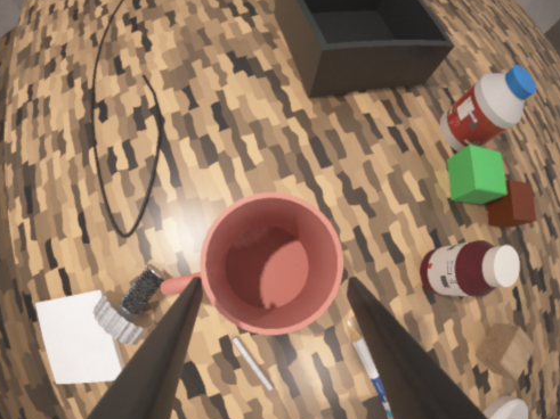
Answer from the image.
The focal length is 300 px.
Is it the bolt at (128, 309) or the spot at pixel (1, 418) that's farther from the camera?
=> The spot at pixel (1, 418)
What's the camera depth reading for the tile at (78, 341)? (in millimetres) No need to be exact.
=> ~217 mm
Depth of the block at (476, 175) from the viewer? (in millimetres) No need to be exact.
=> ~241 mm
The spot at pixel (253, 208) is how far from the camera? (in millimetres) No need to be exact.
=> ~184 mm
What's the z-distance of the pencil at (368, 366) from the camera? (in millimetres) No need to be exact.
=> ~233 mm
